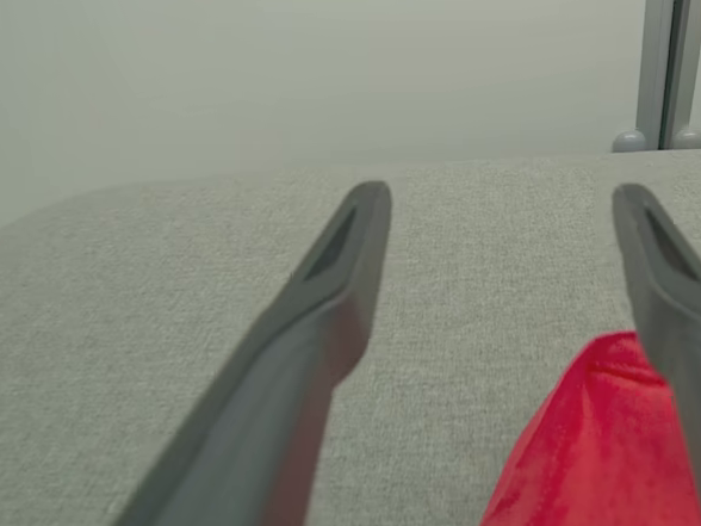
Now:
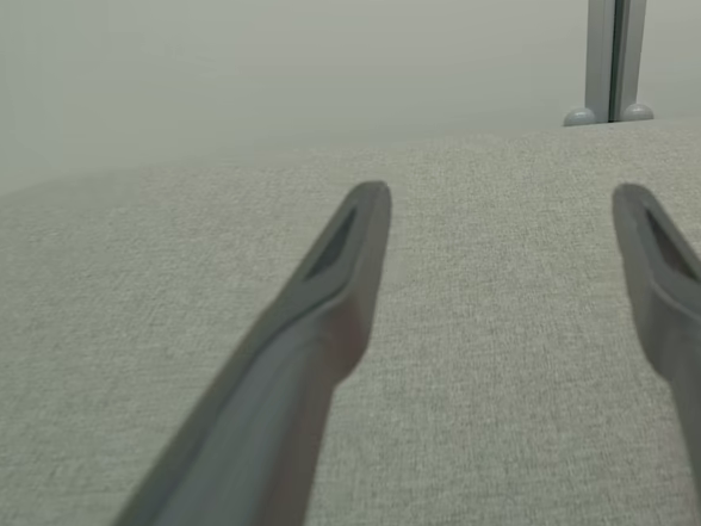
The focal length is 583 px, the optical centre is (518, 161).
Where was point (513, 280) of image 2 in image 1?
[583, 321]
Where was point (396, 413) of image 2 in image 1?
[465, 464]
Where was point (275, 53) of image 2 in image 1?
[327, 66]
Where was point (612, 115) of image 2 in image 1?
[663, 139]
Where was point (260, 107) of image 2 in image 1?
[309, 120]
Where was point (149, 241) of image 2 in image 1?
[204, 259]
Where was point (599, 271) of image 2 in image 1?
hidden
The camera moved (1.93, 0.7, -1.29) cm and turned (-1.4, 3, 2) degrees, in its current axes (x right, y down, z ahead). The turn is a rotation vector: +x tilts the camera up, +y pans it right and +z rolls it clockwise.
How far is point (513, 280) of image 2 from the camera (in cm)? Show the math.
Match in image 1: (583, 321)
Lens distortion: small
With the camera's turn undone = (583, 321) rotated by (1.4, -3, -2) degrees = (557, 303)
Shift in x = 557 − 513 = 44 px
Pixels from centre = 557 − 518 = 39 px
Depth = (focal length × move right − pixels from centre × move ahead) / shift = (583 × 1.93 − 39 × (-1.29)) / 44 = (1125.19 − (-50.31)) / 44 = 1175.5 / 44 = 26.7 cm
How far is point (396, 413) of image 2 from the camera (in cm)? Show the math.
Match in image 1: (465, 464)
Lens distortion: small
With the camera's turn undone = (465, 464) rotated by (1.4, -3, -2) degrees = (445, 450)
Shift in x = 445 − 396 = 49 px
Pixels from centre = 445 − 518 = -73 px
Depth = (focal length × move right − pixels from centre × move ahead) / shift = (583 × 1.93 − (-73) × (-1.29)) / 49 = (1125.19 − 94.17) / 49 = 1031.02 / 49 = 21.0 cm
